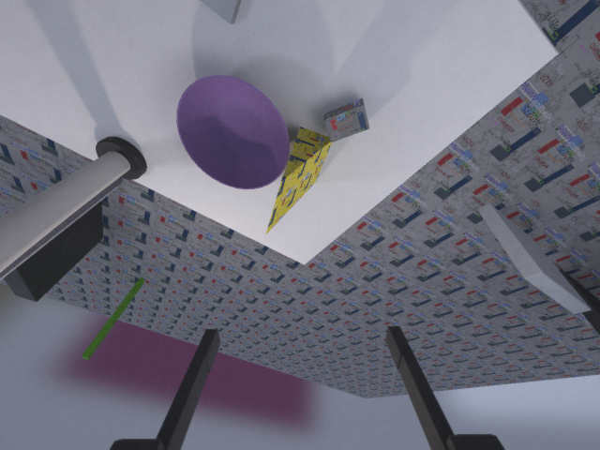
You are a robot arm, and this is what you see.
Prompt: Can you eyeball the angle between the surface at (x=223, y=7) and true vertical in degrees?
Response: about 90°

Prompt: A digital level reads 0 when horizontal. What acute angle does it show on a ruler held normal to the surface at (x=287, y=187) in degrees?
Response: about 19°

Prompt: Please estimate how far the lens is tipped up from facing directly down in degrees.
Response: about 44°

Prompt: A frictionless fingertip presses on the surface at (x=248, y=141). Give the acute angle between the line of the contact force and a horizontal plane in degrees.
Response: about 90°

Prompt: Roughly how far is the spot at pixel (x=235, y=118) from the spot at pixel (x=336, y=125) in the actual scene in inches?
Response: about 6.9 in

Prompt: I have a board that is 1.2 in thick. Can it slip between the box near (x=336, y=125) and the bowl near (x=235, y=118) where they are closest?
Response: yes

